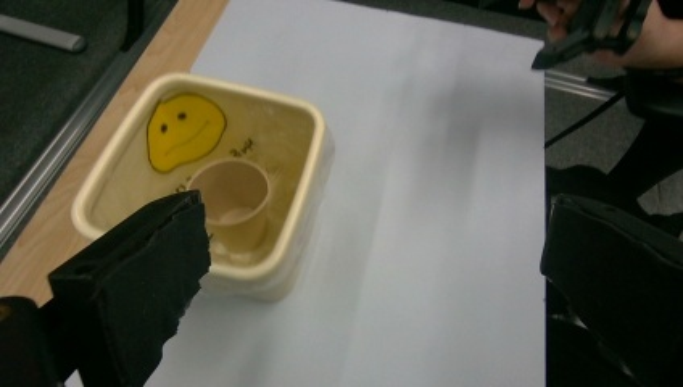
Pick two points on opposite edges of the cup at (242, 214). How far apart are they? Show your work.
Physical size: about 9.8 cm
Opposite edges: (218, 159), (257, 246)
Apparent size = sqrt((257 - 218)^2 + (246 - 159)^2) = 95 px
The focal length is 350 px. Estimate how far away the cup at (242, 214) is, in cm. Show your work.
Depth = focal length * physical size / apparent size = 350 * 9.8 / 95 = 36.1 cm
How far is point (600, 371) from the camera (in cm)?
34.1
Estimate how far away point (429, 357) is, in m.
0.348
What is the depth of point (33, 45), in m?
1.393
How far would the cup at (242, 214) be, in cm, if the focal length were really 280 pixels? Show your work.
Depth = focal length * physical size / apparent size = 280 * 9.8 / 95 = 28.9 cm
